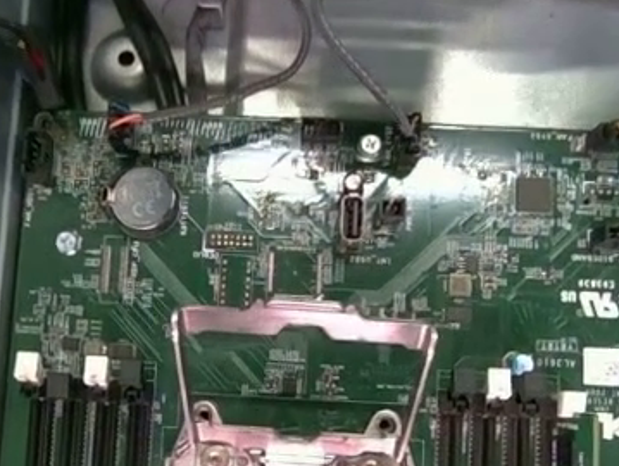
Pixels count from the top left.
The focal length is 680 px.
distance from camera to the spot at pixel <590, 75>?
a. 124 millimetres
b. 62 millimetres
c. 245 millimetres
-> c. 245 millimetres
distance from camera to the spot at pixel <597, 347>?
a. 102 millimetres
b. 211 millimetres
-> b. 211 millimetres
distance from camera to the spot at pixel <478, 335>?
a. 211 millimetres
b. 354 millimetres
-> a. 211 millimetres
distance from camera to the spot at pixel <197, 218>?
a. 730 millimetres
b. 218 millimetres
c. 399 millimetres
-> b. 218 millimetres
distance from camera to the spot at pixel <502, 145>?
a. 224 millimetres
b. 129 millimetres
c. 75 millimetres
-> a. 224 millimetres
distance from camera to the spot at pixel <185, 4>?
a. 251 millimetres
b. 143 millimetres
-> a. 251 millimetres
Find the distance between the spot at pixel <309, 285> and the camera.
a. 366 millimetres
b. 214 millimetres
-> b. 214 millimetres
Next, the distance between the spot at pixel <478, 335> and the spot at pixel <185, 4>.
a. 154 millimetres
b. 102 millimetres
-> a. 154 millimetres
